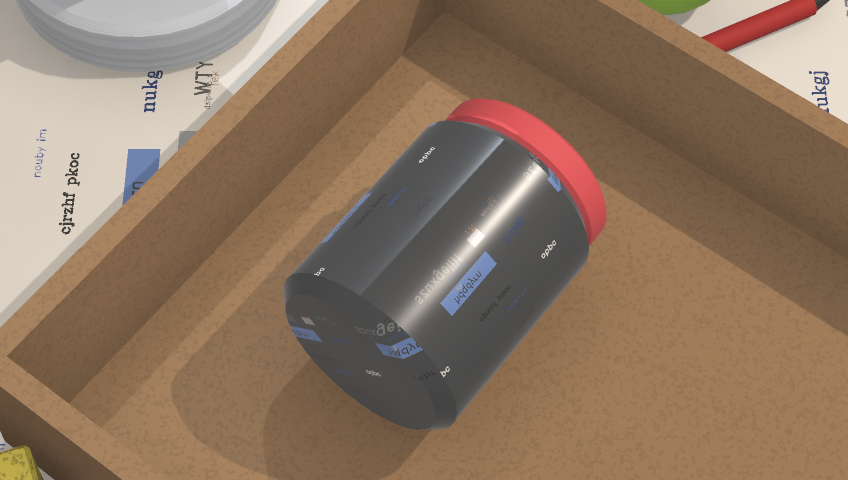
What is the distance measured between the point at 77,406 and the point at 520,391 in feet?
0.610

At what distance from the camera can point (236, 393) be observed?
740 millimetres

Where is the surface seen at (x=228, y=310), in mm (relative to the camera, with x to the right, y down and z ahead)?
(-85, 30, 760)

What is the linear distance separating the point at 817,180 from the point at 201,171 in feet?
0.855

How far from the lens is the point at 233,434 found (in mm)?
730

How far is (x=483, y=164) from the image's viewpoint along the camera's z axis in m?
0.695

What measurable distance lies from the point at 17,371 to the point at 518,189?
205 millimetres

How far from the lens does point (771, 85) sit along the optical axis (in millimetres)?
735

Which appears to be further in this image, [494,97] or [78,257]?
[494,97]

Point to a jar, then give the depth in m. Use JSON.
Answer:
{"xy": [446, 263], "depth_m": 0.674}

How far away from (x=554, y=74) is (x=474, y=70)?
1.48 inches

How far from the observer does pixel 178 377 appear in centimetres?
74.3

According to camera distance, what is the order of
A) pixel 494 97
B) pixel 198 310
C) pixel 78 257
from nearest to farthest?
pixel 78 257 → pixel 198 310 → pixel 494 97

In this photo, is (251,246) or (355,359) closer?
(355,359)

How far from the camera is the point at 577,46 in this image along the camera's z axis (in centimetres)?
79.2

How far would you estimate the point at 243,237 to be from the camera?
0.778 metres

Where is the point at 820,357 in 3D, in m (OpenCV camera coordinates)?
(0.170, 0.050, 0.752)

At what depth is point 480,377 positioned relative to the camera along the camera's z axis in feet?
2.260
